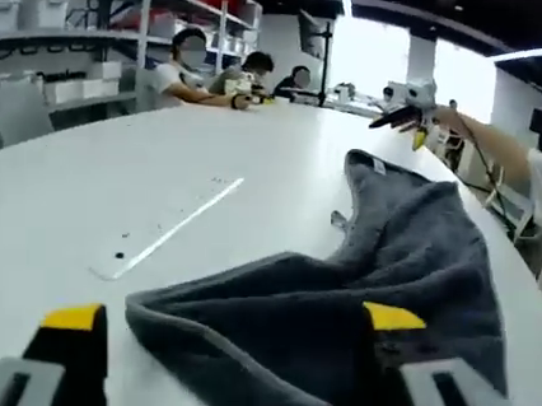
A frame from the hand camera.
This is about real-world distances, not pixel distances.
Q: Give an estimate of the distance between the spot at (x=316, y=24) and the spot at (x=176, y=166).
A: approximately 2.1 metres
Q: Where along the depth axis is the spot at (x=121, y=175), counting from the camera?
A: approximately 0.4 metres
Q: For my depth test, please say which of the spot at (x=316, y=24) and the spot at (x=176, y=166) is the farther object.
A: the spot at (x=316, y=24)
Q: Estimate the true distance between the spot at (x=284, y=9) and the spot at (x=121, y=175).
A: approximately 6.6 metres
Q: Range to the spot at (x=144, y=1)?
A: approximately 1.7 metres
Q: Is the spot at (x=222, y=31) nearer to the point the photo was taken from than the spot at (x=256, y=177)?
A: no
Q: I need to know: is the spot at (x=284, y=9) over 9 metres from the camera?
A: no
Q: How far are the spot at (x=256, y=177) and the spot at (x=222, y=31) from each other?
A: approximately 3.7 metres
